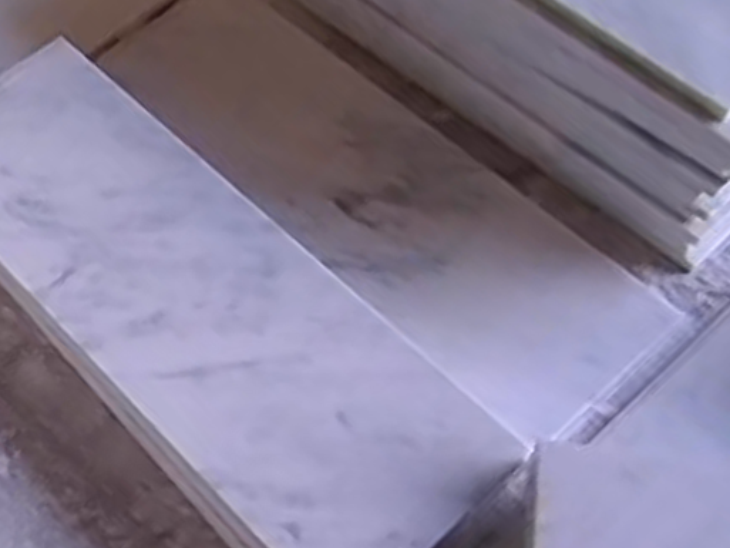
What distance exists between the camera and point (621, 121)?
69.9cm

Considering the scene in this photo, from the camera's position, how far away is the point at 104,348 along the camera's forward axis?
64.6cm

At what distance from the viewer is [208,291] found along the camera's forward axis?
2.226 ft

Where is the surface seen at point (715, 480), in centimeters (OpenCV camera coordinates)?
(18.0, 11.0, 59.1)

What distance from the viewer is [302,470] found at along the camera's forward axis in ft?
2.024

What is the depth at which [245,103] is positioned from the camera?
0.831 m

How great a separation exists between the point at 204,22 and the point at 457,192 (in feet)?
0.818

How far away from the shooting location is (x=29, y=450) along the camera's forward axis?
26.37 inches

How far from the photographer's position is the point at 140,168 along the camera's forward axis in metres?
0.728

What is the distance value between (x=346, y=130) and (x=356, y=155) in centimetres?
2.3

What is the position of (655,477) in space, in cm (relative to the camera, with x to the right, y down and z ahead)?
(15.0, 10.9, 59.0)

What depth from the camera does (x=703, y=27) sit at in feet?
2.132

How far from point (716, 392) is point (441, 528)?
219mm

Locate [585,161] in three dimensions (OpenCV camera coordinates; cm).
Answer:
(14.4, -7.5, 76.0)

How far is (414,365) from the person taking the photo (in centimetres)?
65.5

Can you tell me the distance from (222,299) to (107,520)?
15.7 centimetres
